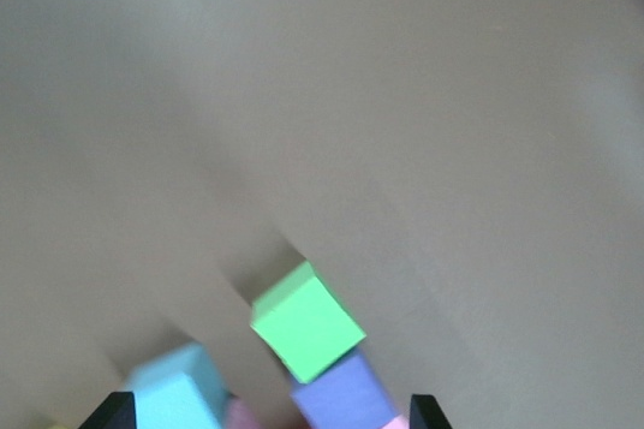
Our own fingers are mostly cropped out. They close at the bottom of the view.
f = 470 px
(1) Relative to the TCP, is the green block at (308, 320) off to the right?
Solution: yes
(2) Find the distance between the green block at (308, 320) and the camera. [metres] Number only.
Solution: 0.332
